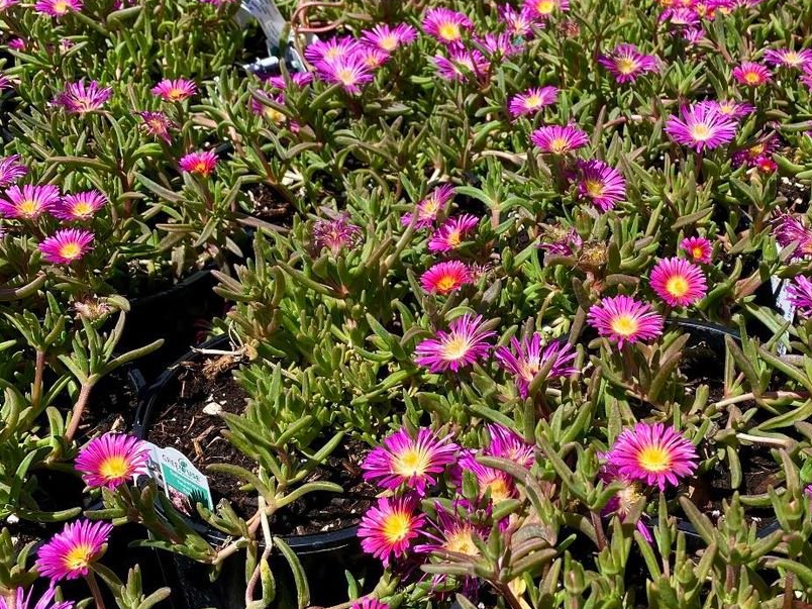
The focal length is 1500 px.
Camera distance of the plant tag at <268, 20> (mm)? Format: JSON -> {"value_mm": 991}
How far is the black plastic nursery pot at <232, 575> away from the plant tag at <268, 20> (mm)? Format: JSON -> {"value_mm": 407}
